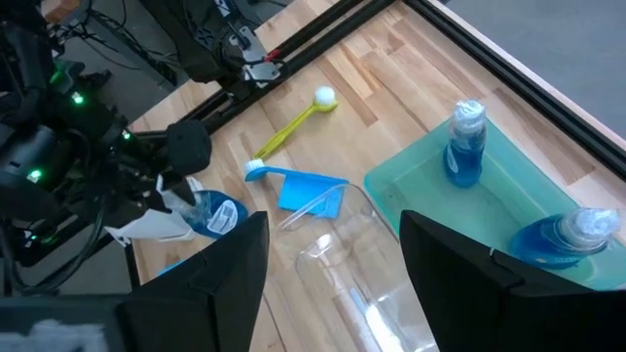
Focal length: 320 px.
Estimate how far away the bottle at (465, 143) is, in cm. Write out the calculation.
Actual span ≈ 3.9 cm
Endpoints: (449, 141), (484, 146)
Apparent span = √((484 − 449)² + (146 − 141)²) = 35 px
Distance from the camera = focal length × actual span ÷ apparent span = 320 × 3.9 ÷ 35 = 35.7 cm
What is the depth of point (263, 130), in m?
0.632
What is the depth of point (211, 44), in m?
0.531
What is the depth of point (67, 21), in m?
1.283
